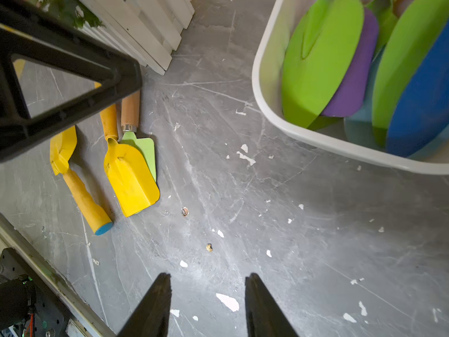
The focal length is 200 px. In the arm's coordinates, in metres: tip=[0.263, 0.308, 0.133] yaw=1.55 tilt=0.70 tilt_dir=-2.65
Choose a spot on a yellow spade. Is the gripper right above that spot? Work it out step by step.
Yellow spade: pixel (131, 177)
Where the gripper would land: (250, 238)
Gap right in the image ≈ -0.144 m
Gap up in the image ≈ 0.064 m
Image right, in the arm's axes = (cos(yaw), sin(yaw)) = (cos(1.55), sin(1.55)) = (0.021, 1.000)
Image up, in the arm's axes = (-sin(yaw), cos(yaw)) = (-1.000, 0.021)
Move = gap right * image right + gap up * image up = -0.144 * (0.021, 1.000) + 0.064 * (-1.000, 0.021) = (-0.067, -0.143) m
Goal = tip + move = (0.263, 0.308) + (-0.067, -0.143) = (0.196, 0.165) m
Distance to move = sqrt((-0.067)^2 + (-0.143)^2) = 0.158 m
Lined up (within 0.02 m)? 0.158 >= 0.02, so no
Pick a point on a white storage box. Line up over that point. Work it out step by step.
White storage box: pixel (308, 138)
Where the gripper would land: (250, 238)
Gap right in the image ≈ 0.054 m
Gap up in the image ≈ 0.079 m
Image right, in the arm's axes = (cos(yaw), sin(yaw)) = (cos(1.55), sin(1.55)) = (0.021, 1.000)
Image up, in the arm's axes = (-sin(yaw), cos(yaw)) = (-1.000, 0.021)
Move = gap right * image right + gap up * image up = 0.054 * (0.021, 1.000) + 0.079 * (-1.000, 0.021) = (-0.078, 0.056) m
Goal = tip + move = (0.263, 0.308) + (-0.078, 0.056) = (0.185, 0.364) m
Distance to move = sqrt((-0.078)^2 + 0.056^2) = 0.096 m
Lined up before the move (within 0.02 m)? 0.096 >= 0.02, so no
